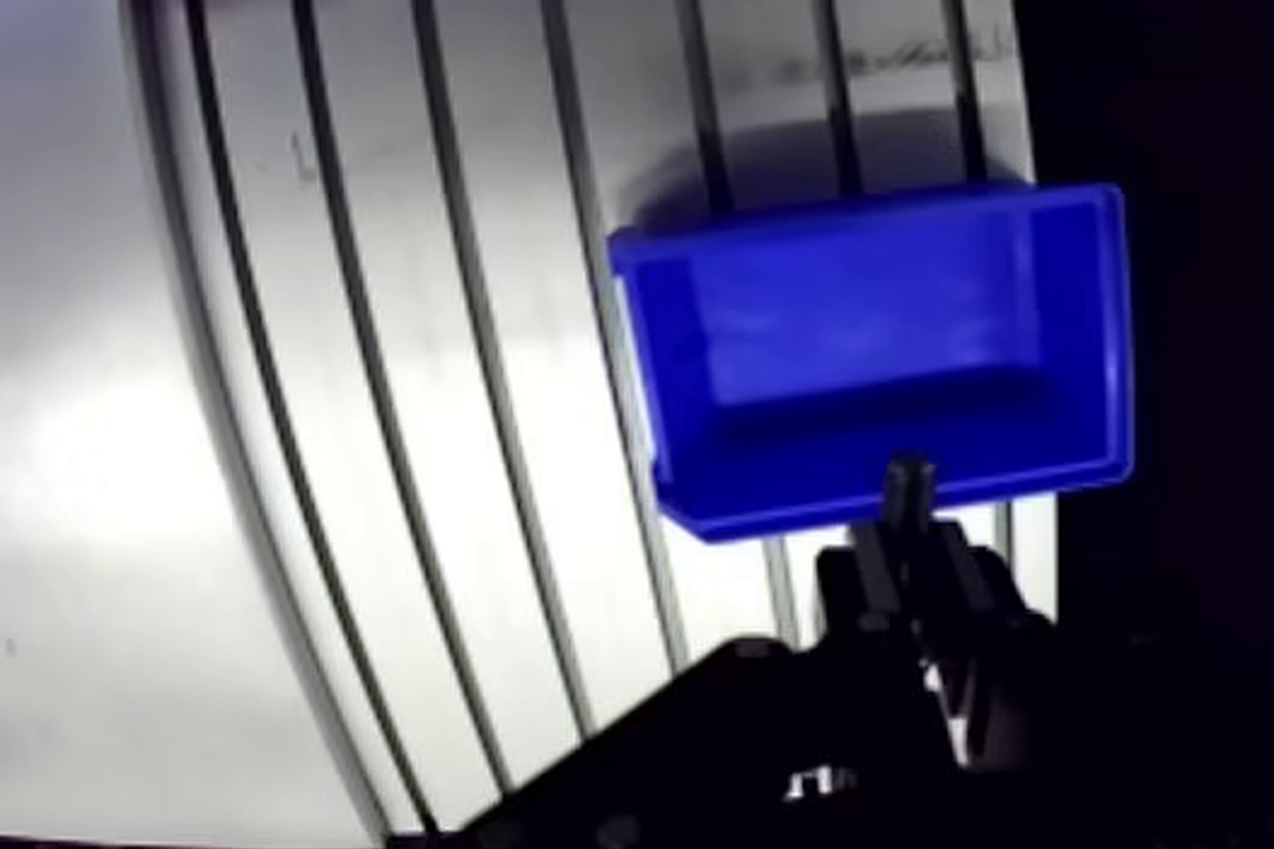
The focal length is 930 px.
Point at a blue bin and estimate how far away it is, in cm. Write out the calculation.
Position in the image: (866, 330)
Edges: (646, 389), (1127, 324)
Apparent size = √((1127 - 646)² + (389 - 324)²) = 485 px
Physical size ≈ 17.0 cm
Distance = focal length · physical size / apparent size = 930 · 17.0 / 485 = 32.6 cm
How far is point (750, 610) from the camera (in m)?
0.401
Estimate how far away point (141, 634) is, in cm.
38.5
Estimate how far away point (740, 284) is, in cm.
35.1
